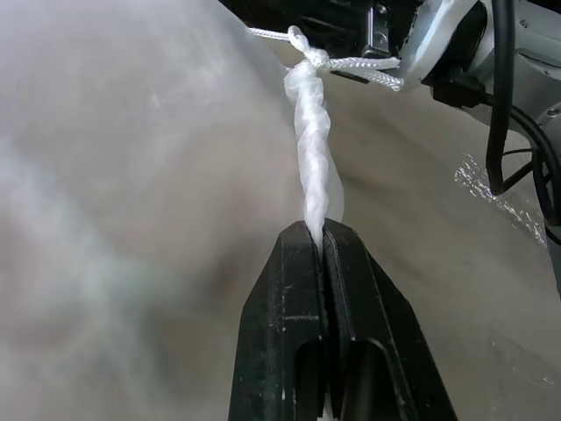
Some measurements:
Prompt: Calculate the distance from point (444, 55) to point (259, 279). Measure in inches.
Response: About 5.6 in.

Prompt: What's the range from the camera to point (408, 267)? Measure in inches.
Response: About 6.9 in.

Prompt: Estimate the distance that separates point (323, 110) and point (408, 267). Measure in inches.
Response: About 4.0 in.

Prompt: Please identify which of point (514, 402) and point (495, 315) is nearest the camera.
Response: Point (514, 402).

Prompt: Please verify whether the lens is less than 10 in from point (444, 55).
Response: Yes.

